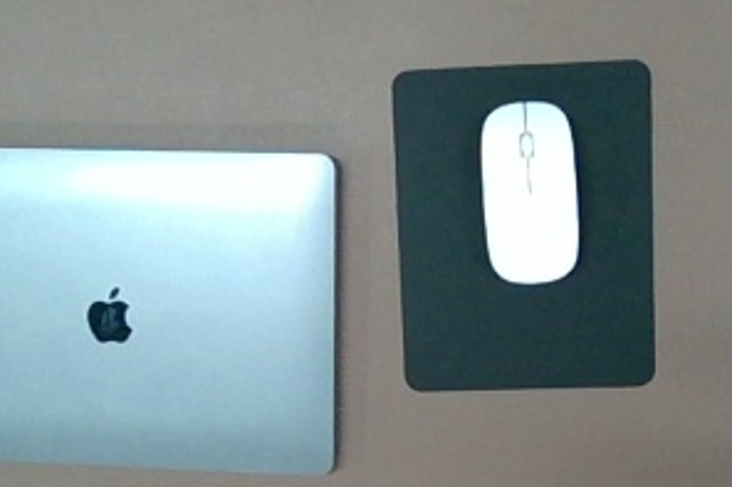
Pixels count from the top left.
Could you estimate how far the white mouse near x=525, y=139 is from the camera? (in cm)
59.4 centimetres
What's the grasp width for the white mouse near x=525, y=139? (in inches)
2.3 inches
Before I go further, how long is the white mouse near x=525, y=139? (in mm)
112 millimetres
